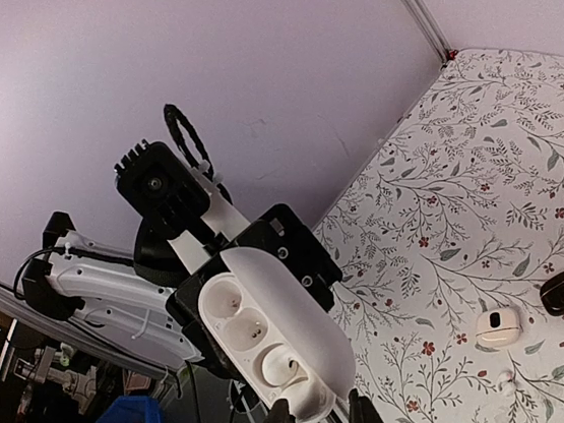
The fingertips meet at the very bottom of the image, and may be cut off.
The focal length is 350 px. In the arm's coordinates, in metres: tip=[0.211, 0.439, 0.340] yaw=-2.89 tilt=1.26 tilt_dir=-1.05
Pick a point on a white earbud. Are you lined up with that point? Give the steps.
White earbud: pixel (279, 367)
Spot straight below the gripper: (320, 411)
Error right in the picture ≈ -0.016 m
Error up in the picture ≈ 0.018 m
Picture right, in the arm's axes = (cos(yaw), sin(yaw)) = (cos(-2.89), sin(-2.89)) = (-0.969, -0.249)
Picture up, in the arm's axes = (-sin(yaw), cos(yaw)) = (0.249, -0.969)
Move = error right · picture right + error up · picture up = -0.016 · (-0.969, -0.249) + 0.018 · (0.249, -0.969) = (0.020, -0.013) m
Goal = tip + move = (0.211, 0.439) + (0.020, -0.013) = (0.231, 0.426) m
Length of the move = √(0.020² + (-0.013)²) = 0.024 m
Lined up (within 0.02 m)? 0.024 ≥ 0.02, so no
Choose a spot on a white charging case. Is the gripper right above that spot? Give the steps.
White charging case: pixel (307, 360)
Spot straight below the gripper: (320, 411)
Error right in the picture ≈ 0.003 m
Error up in the picture ≈ 0.014 m
Picture right, in the arm's axes = (cos(yaw), sin(yaw)) = (cos(-2.89), sin(-2.89)) = (-0.969, -0.249)
Picture up, in the arm's axes = (-sin(yaw), cos(yaw)) = (0.249, -0.969)
Move = error right · picture right + error up · picture up = 0.003 · (-0.969, -0.249) + 0.014 · (0.249, -0.969) = (0.001, -0.014) m
Goal = tip + move = (0.211, 0.439) + (0.001, -0.014) = (0.212, 0.425) m
Length of the move = √(0.001² + (-0.014)²) = 0.014 m
Lined up (within 0.02 m)? 0.014 < 0.02, so yes
